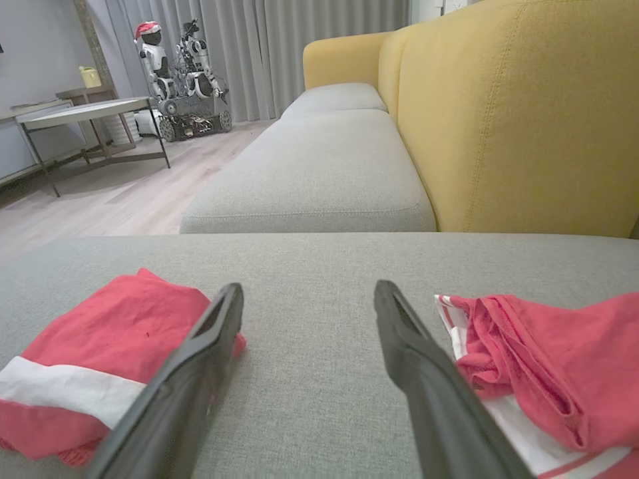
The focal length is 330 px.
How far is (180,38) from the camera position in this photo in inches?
138.34

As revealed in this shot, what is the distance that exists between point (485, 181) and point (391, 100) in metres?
1.304

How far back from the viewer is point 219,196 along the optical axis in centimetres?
75.0

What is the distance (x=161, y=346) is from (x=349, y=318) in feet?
0.572

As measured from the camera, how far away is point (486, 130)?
535mm

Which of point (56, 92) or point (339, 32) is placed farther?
point (339, 32)

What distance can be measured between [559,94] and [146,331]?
1.951 feet

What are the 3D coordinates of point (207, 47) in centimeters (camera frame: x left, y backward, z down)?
(118.6, -353.1, -202.4)

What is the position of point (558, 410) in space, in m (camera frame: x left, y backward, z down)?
(-0.140, -0.186, 0.100)

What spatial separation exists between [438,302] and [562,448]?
0.137 metres

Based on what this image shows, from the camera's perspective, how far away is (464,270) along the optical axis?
0.382 m

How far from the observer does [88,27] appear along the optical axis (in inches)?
114.15

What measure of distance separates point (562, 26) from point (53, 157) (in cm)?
295.2

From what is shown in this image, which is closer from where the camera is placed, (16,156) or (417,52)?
(417,52)

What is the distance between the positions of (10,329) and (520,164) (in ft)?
2.422

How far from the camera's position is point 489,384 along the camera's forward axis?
226mm

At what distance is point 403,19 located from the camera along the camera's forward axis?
3.313 m

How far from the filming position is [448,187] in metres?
0.655

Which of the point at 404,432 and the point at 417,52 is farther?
the point at 417,52

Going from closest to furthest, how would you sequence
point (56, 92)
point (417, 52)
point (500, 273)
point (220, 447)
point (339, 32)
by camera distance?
point (220, 447)
point (500, 273)
point (417, 52)
point (56, 92)
point (339, 32)

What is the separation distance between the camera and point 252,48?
3.519 metres

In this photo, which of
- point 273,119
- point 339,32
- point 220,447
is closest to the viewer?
point 220,447

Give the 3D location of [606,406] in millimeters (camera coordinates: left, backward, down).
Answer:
(-180, -198, 104)
